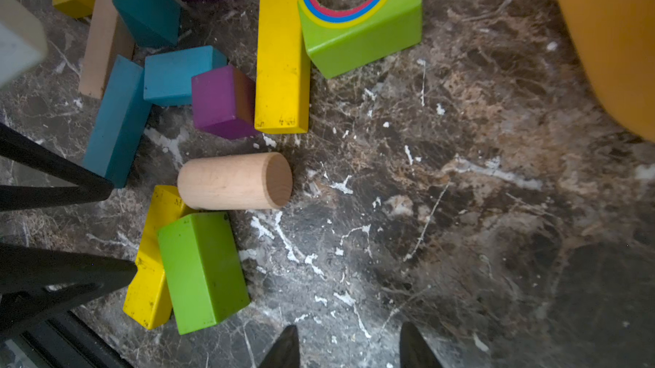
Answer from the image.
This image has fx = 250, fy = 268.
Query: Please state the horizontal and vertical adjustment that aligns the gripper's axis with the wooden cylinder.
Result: Jog 0.061 m to the left and 0.036 m up.
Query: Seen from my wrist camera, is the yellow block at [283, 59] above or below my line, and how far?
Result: Around 0.091 m up, I think.
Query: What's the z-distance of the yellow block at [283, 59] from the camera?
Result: Close to 0.143 m.
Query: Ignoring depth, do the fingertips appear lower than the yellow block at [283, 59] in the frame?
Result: Yes.
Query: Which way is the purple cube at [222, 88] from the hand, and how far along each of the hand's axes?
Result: 0.072 m to the left, 0.077 m up and 0.084 m forward.
